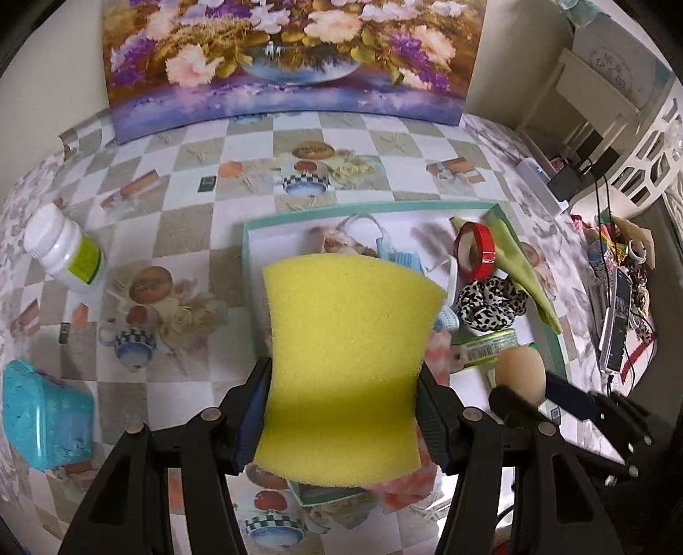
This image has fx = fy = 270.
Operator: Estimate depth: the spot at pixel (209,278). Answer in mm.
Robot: approximately 224 mm
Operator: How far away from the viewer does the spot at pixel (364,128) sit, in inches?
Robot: approximately 13.6 in
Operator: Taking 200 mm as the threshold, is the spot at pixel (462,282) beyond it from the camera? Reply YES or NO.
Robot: YES
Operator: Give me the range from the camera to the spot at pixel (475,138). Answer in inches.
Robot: approximately 15.4 in
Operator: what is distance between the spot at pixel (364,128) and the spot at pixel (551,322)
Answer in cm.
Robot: approximately 33.6 cm
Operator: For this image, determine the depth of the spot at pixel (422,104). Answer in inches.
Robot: approximately 14.3 in
